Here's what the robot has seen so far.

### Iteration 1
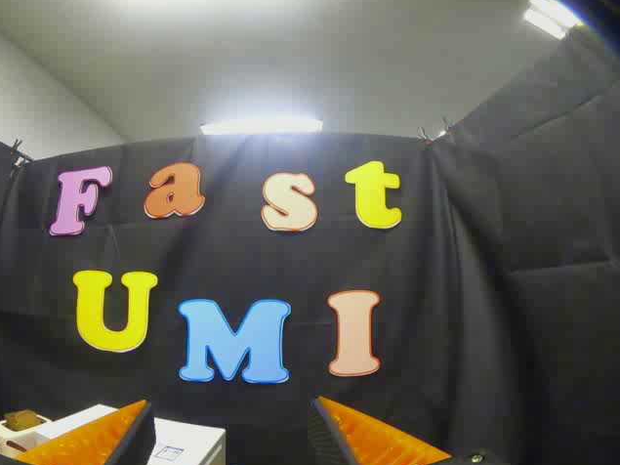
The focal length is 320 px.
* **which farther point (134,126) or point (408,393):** point (134,126)
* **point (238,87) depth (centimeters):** 237.8

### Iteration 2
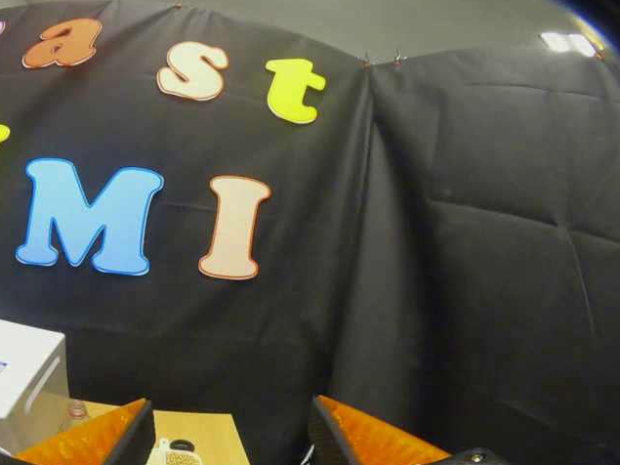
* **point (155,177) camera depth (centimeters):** 65.1
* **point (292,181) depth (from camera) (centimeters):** 83.6
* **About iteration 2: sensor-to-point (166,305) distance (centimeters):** 65.0

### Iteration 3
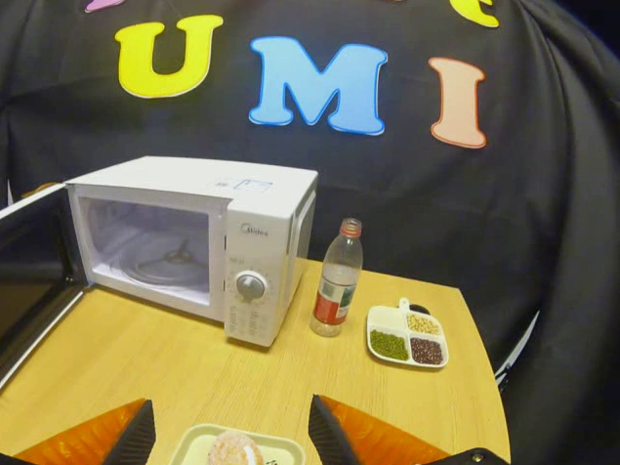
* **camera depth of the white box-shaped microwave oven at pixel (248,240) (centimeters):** 37.5
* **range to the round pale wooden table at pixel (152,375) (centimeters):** 34.2
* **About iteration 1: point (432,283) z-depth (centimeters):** 94.1
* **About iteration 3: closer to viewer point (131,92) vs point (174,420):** point (174,420)

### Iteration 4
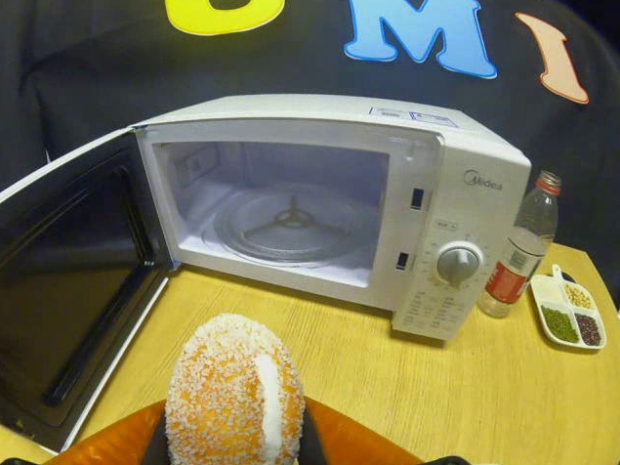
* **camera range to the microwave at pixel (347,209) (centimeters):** 49.5

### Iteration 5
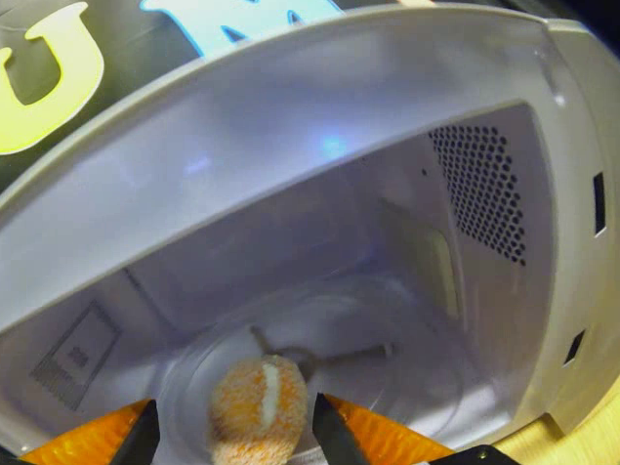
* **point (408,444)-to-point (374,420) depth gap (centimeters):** 2.1
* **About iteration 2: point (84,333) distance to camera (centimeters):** 54.1
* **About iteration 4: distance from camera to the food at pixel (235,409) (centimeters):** 9.1
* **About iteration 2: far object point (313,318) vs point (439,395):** point (313,318)
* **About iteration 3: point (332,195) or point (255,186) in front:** point (255,186)
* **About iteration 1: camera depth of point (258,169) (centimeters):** 108.5
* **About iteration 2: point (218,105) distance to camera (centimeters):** 73.8
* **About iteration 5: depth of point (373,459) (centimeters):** 7.8
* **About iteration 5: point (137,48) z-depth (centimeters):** 34.7
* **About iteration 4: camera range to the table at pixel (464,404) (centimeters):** 25.0
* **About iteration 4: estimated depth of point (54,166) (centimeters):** 18.5
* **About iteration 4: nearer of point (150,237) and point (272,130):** point (272,130)
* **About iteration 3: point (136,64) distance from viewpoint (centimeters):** 66.6
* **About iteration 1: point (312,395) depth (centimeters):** 79.3
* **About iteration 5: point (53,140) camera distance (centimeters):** 34.3
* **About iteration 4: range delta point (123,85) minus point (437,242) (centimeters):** 35.5
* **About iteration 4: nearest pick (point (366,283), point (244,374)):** point (244,374)
